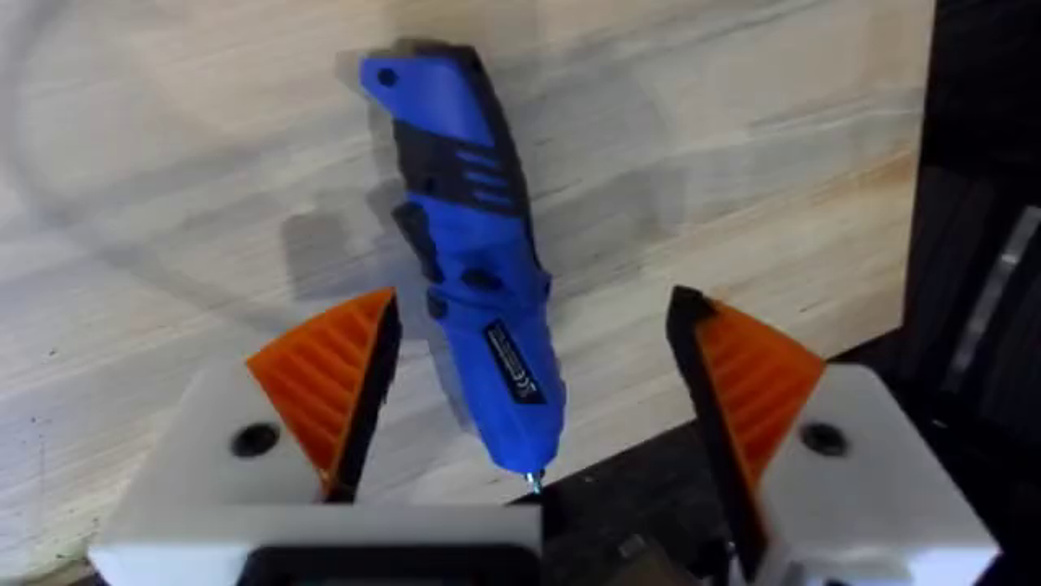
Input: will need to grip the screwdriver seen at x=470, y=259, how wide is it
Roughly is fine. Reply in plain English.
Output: Around 46 millimeters, I'd say.
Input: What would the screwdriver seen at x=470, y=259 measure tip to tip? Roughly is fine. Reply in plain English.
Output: Maybe 220 millimeters.
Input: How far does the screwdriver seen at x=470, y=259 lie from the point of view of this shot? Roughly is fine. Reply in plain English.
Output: Close to 237 millimeters.
